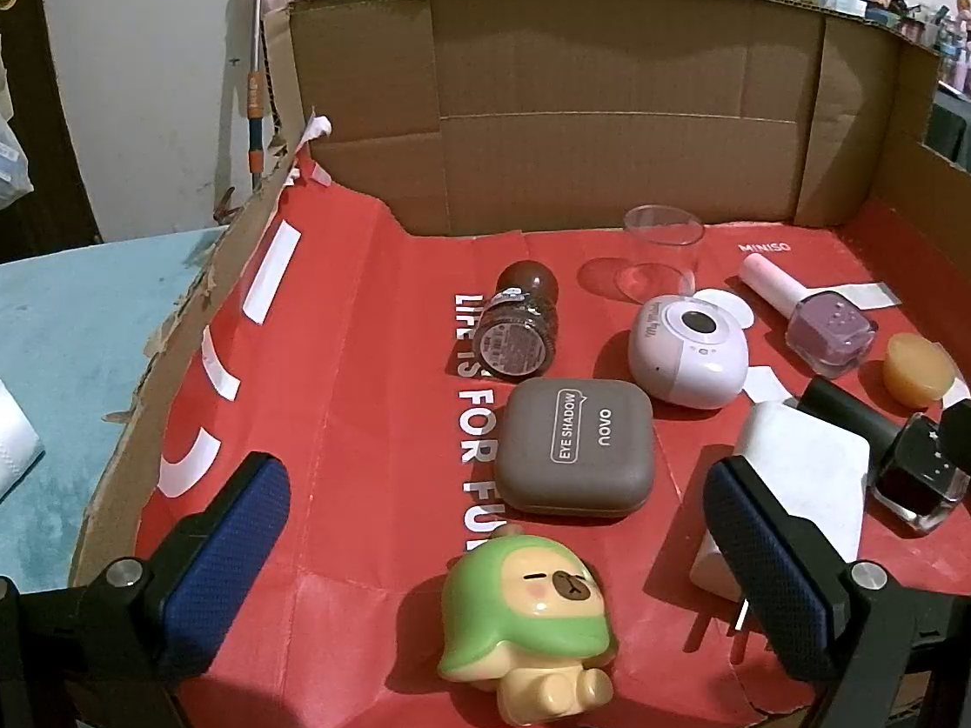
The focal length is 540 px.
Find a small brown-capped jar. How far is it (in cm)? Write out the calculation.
Pixel: (514, 338)
Opposite edges: (480, 315), (557, 323)
Size in the image = √((557 − 480)² + (323 − 315)²) = 77 px
Real size ≈ 2.9 cm
Depth = focal length × real size ÷ size in the image = 540 × 2.9 ÷ 77 = 20.3 cm
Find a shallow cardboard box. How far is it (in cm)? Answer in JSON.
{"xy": [533, 103], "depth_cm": 25.3}
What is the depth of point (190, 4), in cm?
93.7
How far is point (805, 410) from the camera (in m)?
0.173
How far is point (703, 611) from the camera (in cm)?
12.6
